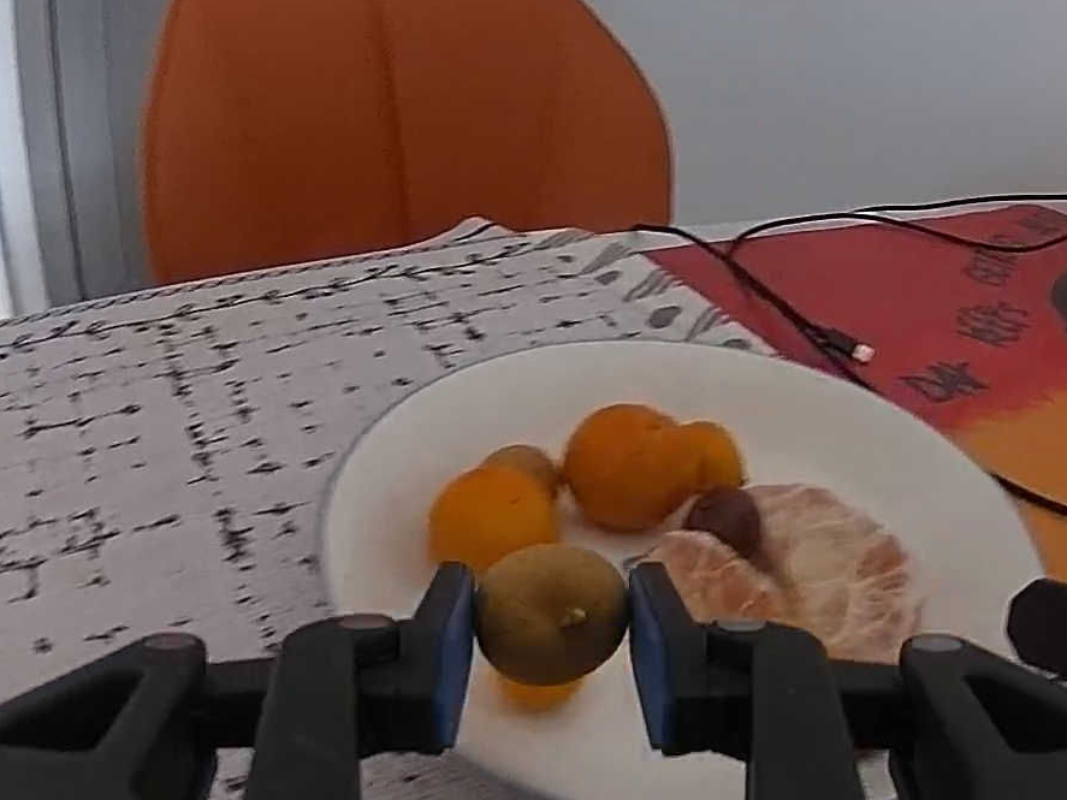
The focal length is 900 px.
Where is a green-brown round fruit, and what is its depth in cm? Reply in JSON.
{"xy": [552, 609], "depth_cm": 13.2}
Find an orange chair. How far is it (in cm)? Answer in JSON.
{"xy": [396, 98], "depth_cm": 74.4}
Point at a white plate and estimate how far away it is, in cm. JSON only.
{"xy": [926, 458], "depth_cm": 28.5}
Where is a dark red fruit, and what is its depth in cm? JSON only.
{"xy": [728, 517], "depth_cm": 26.7}
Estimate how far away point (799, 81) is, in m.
1.020
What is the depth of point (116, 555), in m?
0.259
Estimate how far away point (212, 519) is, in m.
0.280
